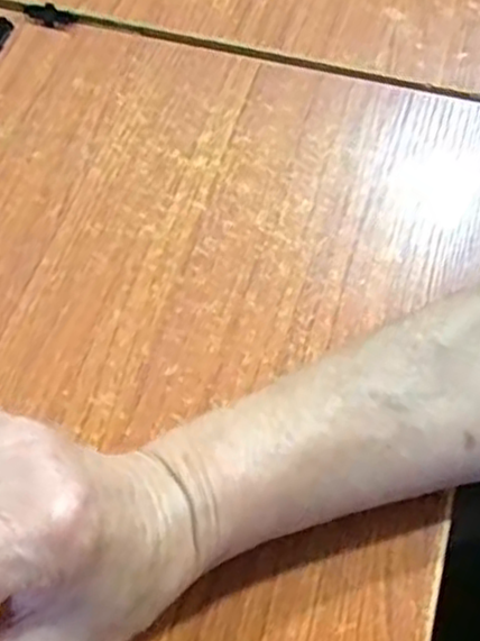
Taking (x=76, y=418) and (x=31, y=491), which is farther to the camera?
(x=76, y=418)

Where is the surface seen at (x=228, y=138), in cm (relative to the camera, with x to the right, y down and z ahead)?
(-0.6, -10.4, 46.0)

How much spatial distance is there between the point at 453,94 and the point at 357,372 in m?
0.21

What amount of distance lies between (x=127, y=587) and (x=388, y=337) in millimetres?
145

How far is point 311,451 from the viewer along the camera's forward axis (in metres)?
0.31

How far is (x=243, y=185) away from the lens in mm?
443

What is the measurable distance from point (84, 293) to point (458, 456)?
0.666 ft

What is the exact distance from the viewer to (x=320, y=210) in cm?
43.2

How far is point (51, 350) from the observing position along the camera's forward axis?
15.98 inches

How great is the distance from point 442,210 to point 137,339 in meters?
0.17

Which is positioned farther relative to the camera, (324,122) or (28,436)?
(324,122)

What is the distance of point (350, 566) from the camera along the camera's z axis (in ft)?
1.14

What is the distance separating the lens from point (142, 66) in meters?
0.49

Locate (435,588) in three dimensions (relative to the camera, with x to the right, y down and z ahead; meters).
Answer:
(0.082, 0.111, 0.338)

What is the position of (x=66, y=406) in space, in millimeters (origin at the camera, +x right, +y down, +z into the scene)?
(-80, 40, 392)

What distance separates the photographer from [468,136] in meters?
0.45

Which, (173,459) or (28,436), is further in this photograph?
(173,459)

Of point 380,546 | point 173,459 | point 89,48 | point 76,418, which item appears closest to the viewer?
point 173,459

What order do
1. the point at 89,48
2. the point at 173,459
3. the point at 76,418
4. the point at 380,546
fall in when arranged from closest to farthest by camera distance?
the point at 173,459 < the point at 380,546 < the point at 76,418 < the point at 89,48

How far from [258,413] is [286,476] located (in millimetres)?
29

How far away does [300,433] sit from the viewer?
0.32 meters

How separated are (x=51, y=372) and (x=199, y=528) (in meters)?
0.14

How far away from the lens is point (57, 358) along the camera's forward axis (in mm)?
404
